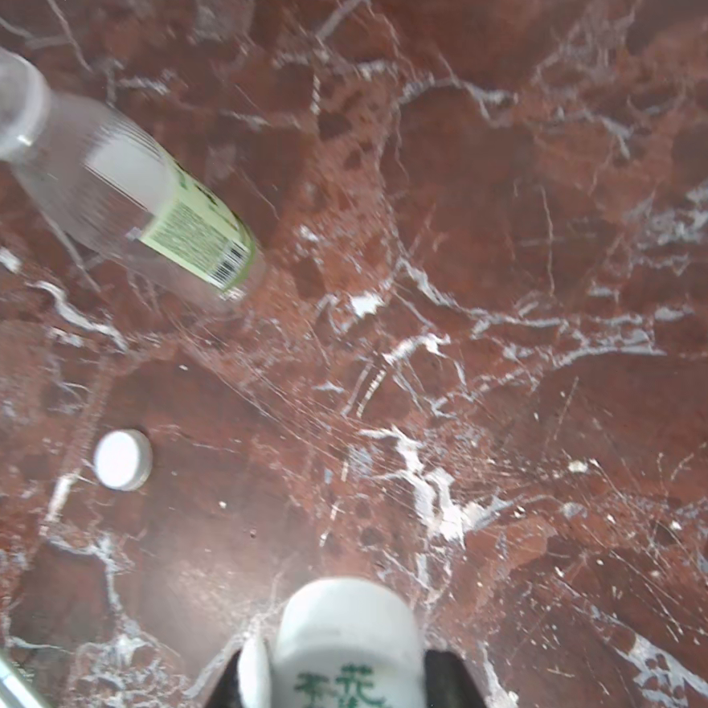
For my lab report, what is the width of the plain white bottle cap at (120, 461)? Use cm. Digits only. 4.5
